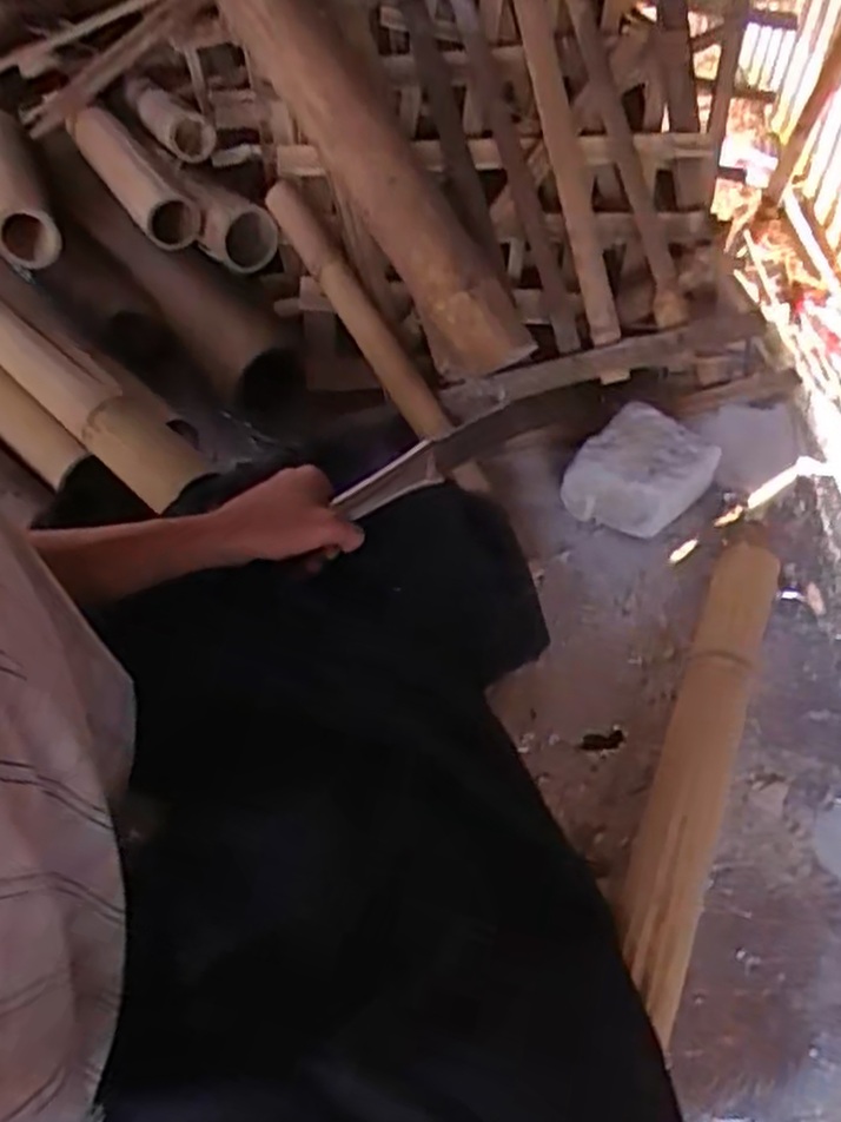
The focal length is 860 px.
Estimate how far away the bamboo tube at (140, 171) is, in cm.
100.7
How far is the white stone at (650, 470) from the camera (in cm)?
93.4
